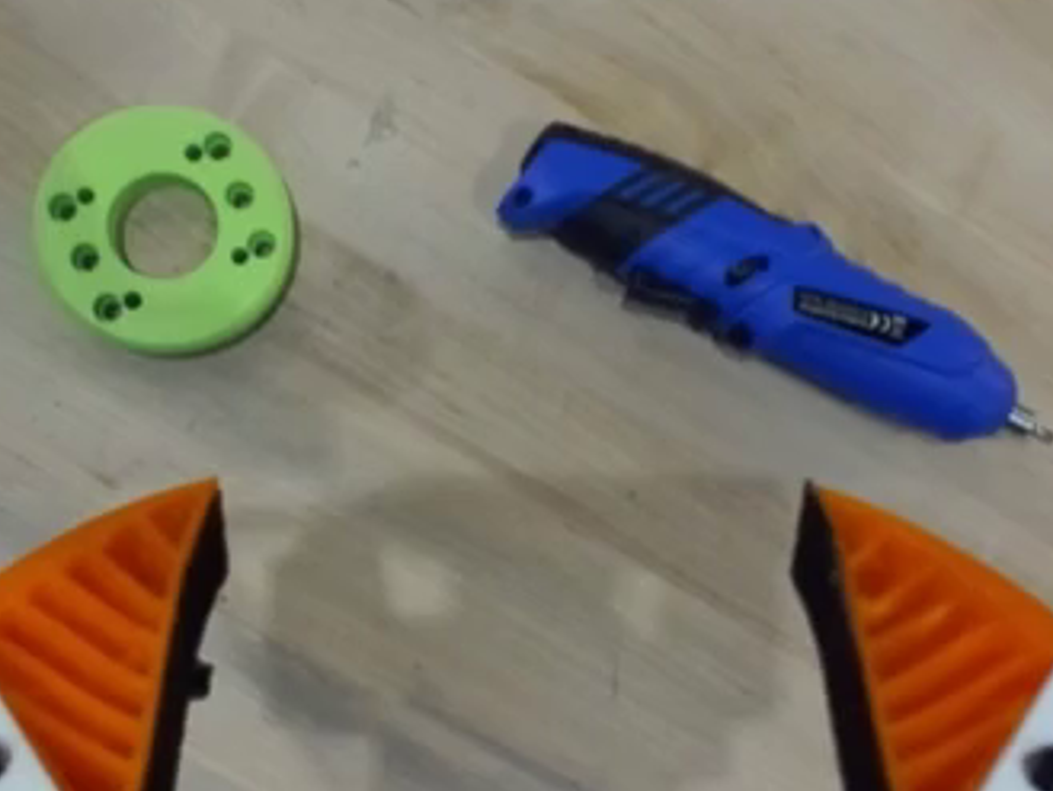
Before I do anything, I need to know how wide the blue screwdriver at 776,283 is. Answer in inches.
1.9 in
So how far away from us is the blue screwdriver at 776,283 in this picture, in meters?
0.412 m
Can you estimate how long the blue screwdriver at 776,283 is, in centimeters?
20.5 cm
